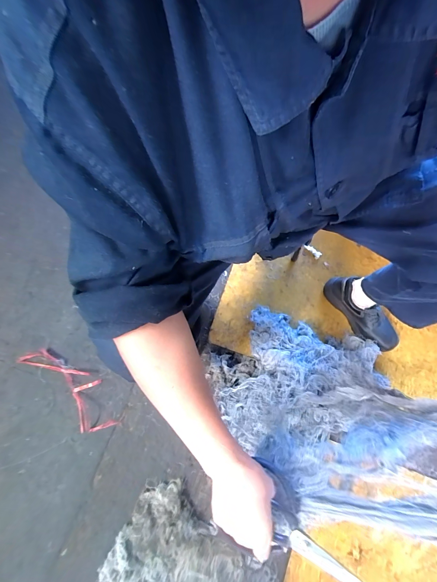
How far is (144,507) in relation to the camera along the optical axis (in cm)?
68.9

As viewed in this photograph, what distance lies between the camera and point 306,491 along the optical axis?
0.346m

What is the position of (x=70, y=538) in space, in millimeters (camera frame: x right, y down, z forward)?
(-402, 676, 702)

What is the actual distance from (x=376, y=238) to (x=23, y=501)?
110.3 centimetres

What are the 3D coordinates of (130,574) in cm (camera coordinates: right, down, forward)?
(-21.8, 70.2, 63.7)

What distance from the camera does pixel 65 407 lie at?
2.547 ft

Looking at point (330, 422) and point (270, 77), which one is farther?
point (330, 422)

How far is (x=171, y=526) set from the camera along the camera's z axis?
0.669 metres

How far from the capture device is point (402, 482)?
313mm

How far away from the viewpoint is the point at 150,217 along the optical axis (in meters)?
0.211

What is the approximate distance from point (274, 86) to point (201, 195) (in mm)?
96

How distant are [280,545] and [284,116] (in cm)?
46.7

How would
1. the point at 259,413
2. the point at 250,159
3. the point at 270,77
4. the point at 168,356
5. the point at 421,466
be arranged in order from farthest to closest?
the point at 259,413 > the point at 421,466 > the point at 168,356 > the point at 250,159 > the point at 270,77

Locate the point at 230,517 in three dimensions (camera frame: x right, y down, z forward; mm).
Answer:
(14, 274, 310)

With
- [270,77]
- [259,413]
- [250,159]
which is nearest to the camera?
[270,77]

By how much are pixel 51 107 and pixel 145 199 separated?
7.4cm

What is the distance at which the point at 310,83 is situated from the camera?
0.152 meters

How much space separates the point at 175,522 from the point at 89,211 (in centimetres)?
82.0

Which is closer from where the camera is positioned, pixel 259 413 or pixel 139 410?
pixel 259 413

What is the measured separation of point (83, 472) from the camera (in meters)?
0.733

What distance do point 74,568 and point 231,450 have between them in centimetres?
80.2

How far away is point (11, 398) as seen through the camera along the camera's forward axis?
30.23 inches

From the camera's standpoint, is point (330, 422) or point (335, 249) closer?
point (330, 422)
